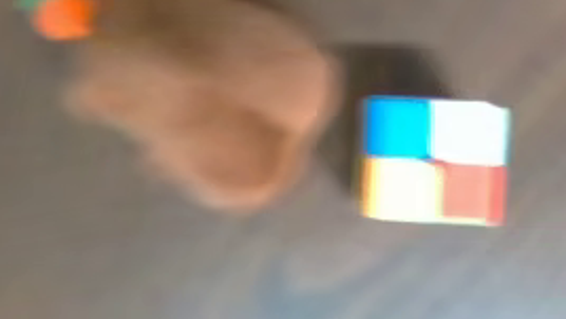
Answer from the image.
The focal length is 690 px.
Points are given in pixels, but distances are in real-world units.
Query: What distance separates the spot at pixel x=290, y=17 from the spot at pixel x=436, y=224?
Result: 121 millimeters
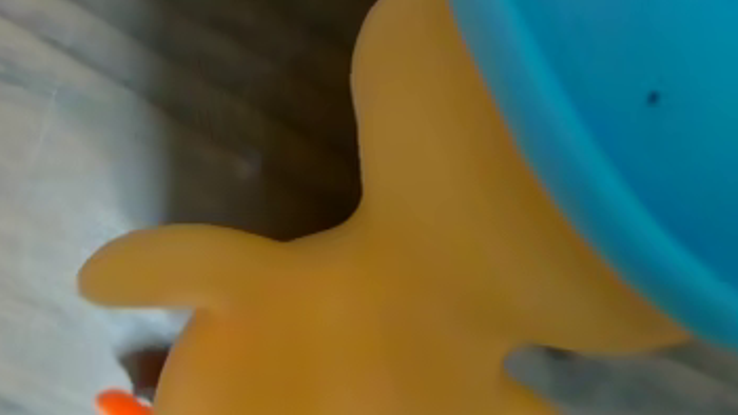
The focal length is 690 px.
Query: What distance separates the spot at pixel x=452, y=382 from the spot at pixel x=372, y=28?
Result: 43 millimeters
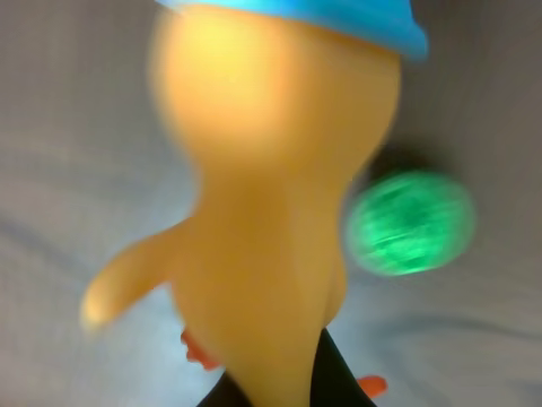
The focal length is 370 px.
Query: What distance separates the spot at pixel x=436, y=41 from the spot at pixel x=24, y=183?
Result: 256 millimeters
